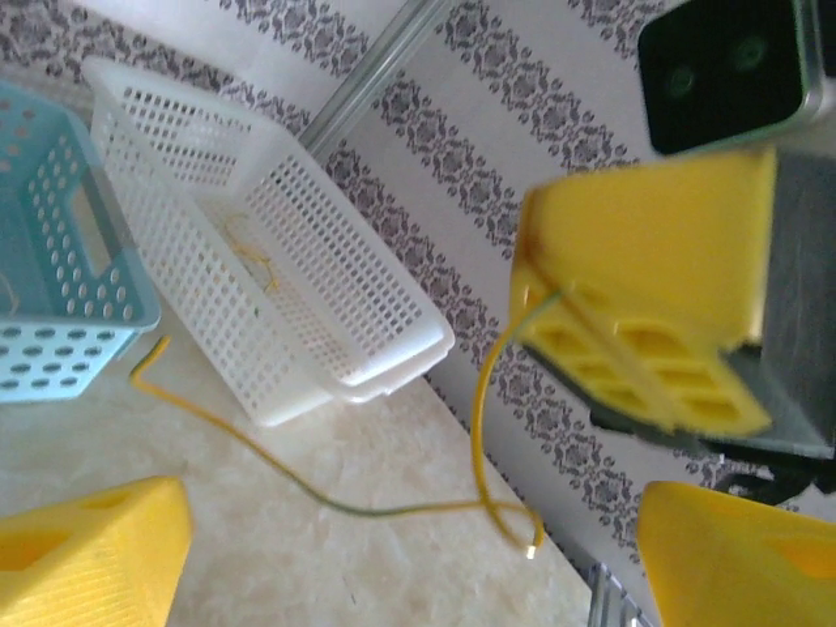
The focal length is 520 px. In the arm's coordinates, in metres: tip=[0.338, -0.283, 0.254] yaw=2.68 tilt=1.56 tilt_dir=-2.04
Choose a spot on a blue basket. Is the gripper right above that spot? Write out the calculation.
Blue basket: pixel (76, 293)
Spot straight below the gripper: below the picture
Offset right in the picture ≈ -0.119 m
Offset up in the picture ≈ 0.233 m
Picture right, in the arm's axes = (cos(yaw), sin(yaw)) = (cos(2.68), sin(2.68)) = (-0.895, 0.445)
Picture up, in the arm's axes = (-sin(yaw), cos(yaw)) = (-0.445, -0.895)
Move = offset right · picture right + offset up · picture up = -0.119 · (-0.895, 0.445) + 0.233 · (-0.445, -0.895) = (0.003, -0.261) m
Goal = tip + move = (0.338, -0.283) + (0.003, -0.261) = (0.341, -0.544) m
Distance to move = √(0.003² + (-0.261)²) = 0.261 m
Lined up (within 0.02 m)? 0.261 ≥ 0.02, so no
